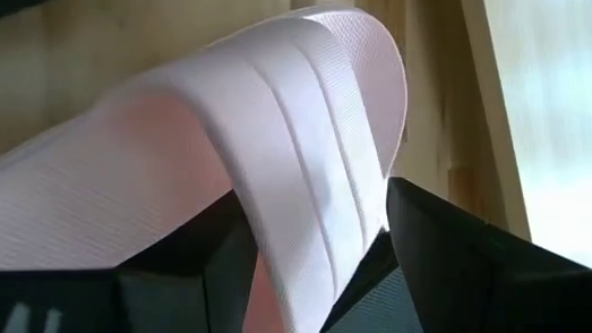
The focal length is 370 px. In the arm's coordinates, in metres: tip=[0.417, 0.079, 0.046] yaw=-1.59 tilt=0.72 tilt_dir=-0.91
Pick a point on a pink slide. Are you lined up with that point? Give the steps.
Pink slide: at (266, 118)
Where the gripper would land, going straight down: (330, 191)
Offset right in the picture ≈ -0.023 m
Offset up in the picture ≈ 0.021 m
Picture right, in the arm's axes = (cos(yaw), sin(yaw)) = (cos(-1.59), sin(-1.59)) = (-0.019, -1.000)
Picture up, in the arm's axes = (-sin(yaw), cos(yaw)) = (1.000, -0.019)
Move = offset right × picture right + offset up × picture up = -0.023 × (-0.019, -1.000) + 0.021 × (1.000, -0.019) = (0.021, 0.023) m
New position = tip + move = (0.417, 0.079) + (0.021, 0.023) = (0.438, 0.102) m
Distance to move = √(0.021² + 0.023²) = 0.031 m
Lined up (within 0.02 m)? 0.031 ≥ 0.02, so no
